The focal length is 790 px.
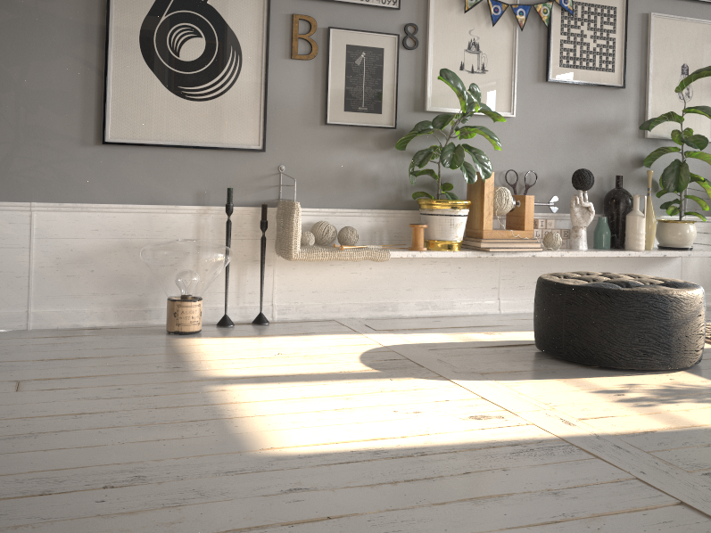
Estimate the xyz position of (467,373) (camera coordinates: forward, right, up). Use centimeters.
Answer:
(315, 44, -42)

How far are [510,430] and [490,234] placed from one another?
6.70 ft

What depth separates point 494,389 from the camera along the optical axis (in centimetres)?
290

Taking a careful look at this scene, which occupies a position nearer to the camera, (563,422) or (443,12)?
(563,422)

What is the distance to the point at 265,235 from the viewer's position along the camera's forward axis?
417 cm

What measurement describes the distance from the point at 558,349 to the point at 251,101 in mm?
1960

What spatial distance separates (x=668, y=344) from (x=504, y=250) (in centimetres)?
125

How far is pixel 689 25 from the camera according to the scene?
4.98 metres

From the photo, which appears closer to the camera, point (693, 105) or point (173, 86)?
point (173, 86)

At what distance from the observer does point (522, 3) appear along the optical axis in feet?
15.0

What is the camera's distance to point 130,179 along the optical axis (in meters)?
3.90

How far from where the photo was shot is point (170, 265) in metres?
3.59

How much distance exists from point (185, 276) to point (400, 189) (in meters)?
1.38

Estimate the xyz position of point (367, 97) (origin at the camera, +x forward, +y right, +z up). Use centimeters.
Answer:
(426, 6, 93)

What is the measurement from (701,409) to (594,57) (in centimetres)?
271

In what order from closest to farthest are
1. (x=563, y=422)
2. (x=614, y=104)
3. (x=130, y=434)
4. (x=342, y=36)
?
1. (x=130, y=434)
2. (x=563, y=422)
3. (x=342, y=36)
4. (x=614, y=104)

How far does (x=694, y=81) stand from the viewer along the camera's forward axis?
16.5ft

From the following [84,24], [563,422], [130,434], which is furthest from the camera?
[84,24]

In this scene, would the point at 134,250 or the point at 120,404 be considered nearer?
the point at 120,404

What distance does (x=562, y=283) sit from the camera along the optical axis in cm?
338

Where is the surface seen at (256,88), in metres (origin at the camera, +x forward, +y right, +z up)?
(4.04, -0.52, 0.92)

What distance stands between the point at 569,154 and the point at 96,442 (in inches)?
136

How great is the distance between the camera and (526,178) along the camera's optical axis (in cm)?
469
